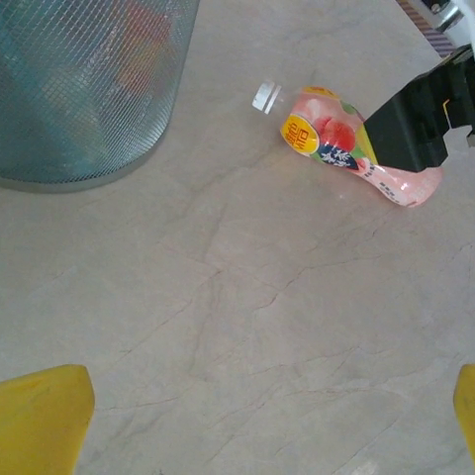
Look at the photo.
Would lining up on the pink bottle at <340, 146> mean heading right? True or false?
true
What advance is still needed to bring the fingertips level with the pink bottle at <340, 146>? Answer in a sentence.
I'd say 31.1 cm.
